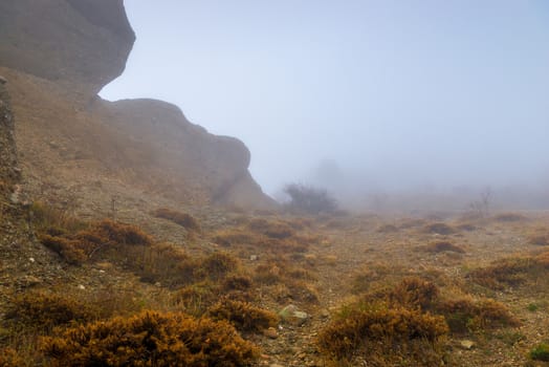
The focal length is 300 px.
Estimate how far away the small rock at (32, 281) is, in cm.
584.6
